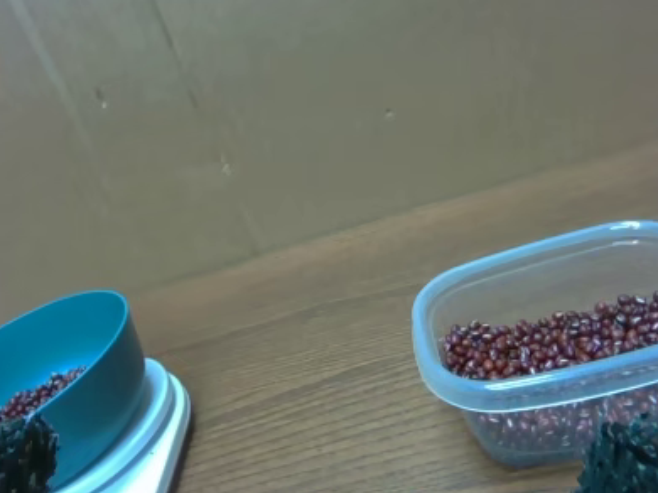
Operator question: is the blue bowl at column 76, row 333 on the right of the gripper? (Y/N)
N
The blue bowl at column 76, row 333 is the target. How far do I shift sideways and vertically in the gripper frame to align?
left by 20.3 centimeters and down by 17.6 centimeters
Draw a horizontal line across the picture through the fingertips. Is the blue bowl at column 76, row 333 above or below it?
above
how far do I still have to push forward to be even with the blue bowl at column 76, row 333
30.0 centimeters
